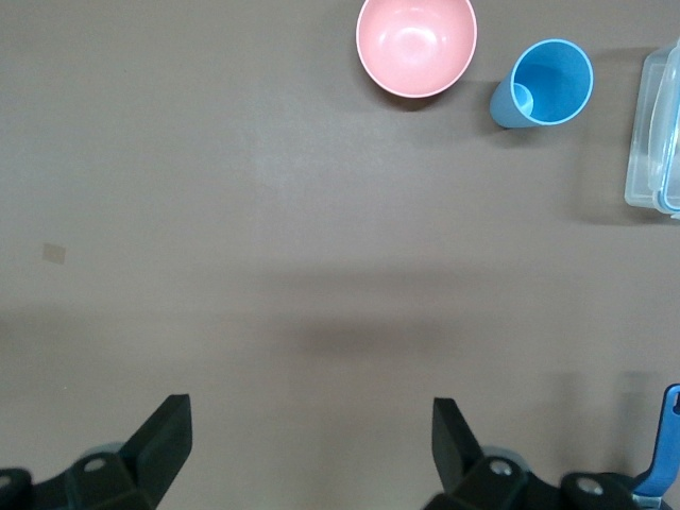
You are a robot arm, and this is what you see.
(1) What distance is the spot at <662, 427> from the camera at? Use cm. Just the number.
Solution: 48.8
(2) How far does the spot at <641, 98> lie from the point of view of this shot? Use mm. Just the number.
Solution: 514
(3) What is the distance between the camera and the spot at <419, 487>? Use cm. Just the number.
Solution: 59.6
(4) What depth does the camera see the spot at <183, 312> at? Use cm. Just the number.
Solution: 56.5
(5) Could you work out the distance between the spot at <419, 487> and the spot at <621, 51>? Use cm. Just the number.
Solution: 64.6
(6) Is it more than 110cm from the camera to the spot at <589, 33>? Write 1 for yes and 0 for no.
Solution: 0
